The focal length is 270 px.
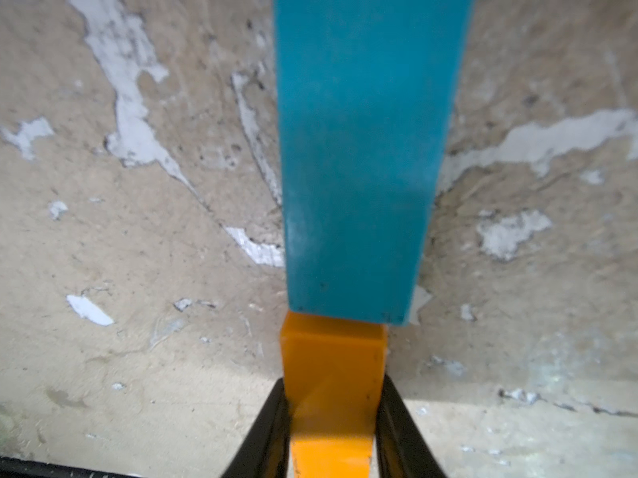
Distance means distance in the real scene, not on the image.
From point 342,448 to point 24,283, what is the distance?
0.129 meters

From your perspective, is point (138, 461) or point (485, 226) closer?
point (485, 226)

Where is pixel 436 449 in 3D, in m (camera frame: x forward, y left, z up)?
(0.107, -0.048, -0.079)

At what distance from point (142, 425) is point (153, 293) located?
3.52 inches

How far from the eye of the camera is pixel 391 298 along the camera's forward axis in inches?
2.35

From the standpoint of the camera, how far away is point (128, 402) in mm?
132

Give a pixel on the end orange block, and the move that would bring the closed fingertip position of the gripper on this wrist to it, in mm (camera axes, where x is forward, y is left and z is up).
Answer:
[333,355], offset (-23, 1, 21)

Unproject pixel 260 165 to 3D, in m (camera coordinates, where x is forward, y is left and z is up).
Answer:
(0.068, 0.014, 0.017)

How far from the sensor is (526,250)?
64 millimetres

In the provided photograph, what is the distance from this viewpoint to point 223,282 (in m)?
0.087

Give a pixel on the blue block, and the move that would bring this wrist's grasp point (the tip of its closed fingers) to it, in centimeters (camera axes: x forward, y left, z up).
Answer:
[359,166], offset (-4.7, -0.3, 6.3)

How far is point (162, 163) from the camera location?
72mm

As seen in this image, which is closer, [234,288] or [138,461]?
[234,288]

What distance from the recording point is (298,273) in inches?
2.42

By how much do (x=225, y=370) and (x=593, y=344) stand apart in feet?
0.397

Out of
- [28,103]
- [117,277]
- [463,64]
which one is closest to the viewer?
[463,64]

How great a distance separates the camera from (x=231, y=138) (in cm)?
6.6

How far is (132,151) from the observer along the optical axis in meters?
0.072
